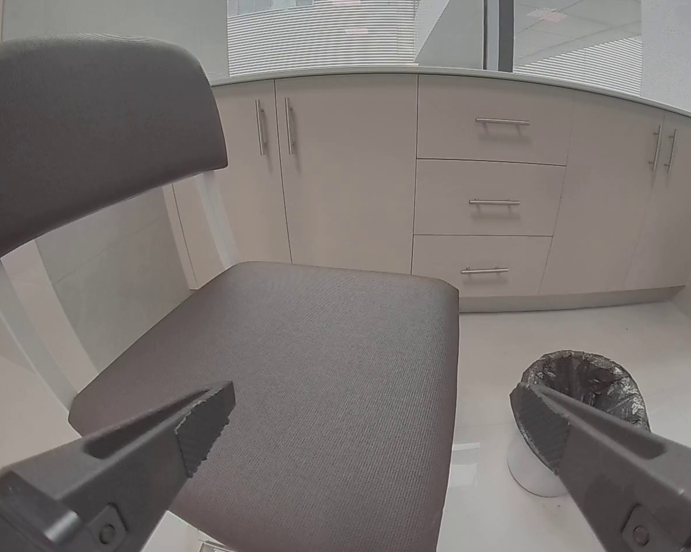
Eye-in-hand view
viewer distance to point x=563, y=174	70.1 cm
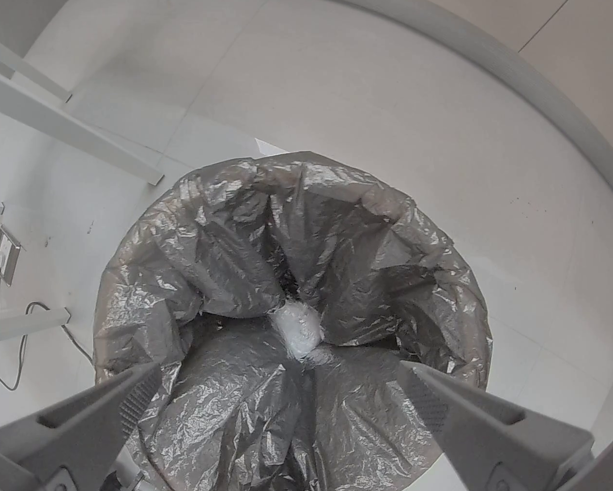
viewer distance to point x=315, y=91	38.5 cm
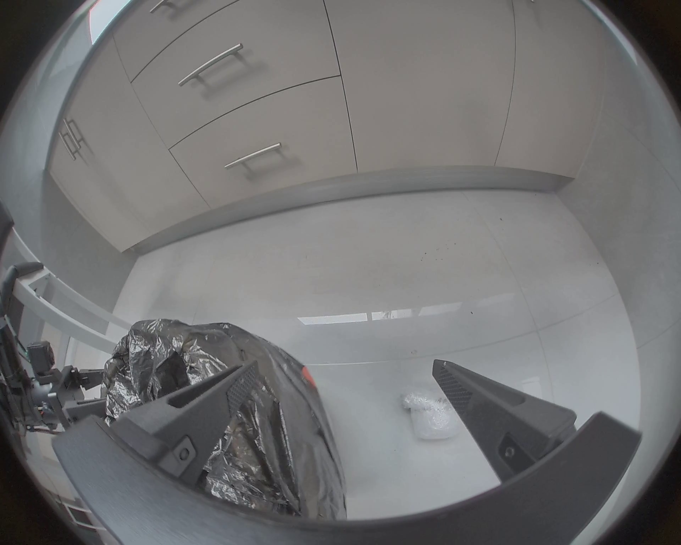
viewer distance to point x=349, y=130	33.3 cm
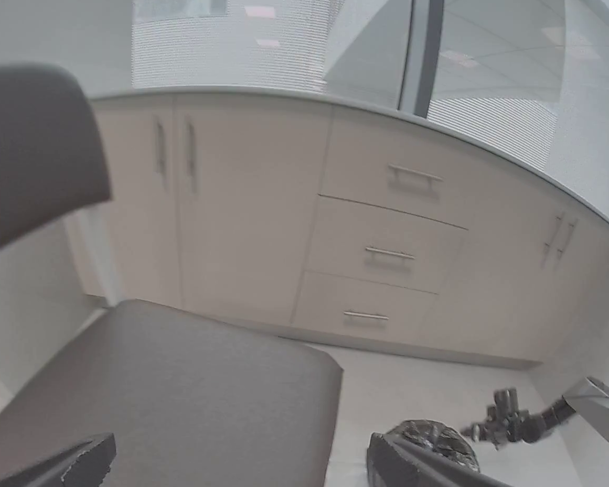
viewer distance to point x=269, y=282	81.6 cm
